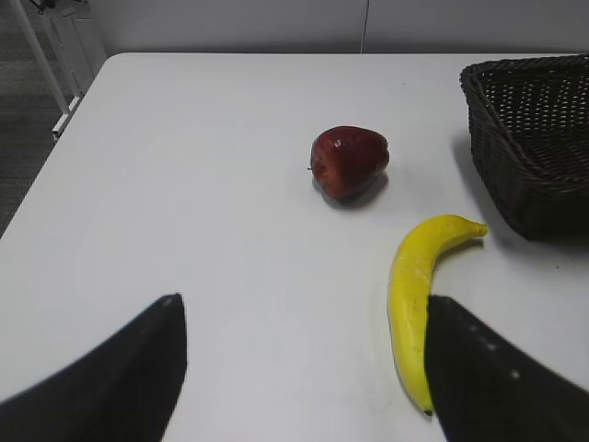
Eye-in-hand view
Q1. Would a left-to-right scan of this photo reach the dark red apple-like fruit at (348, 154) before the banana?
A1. Yes.

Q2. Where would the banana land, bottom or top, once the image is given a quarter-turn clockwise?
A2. Bottom.

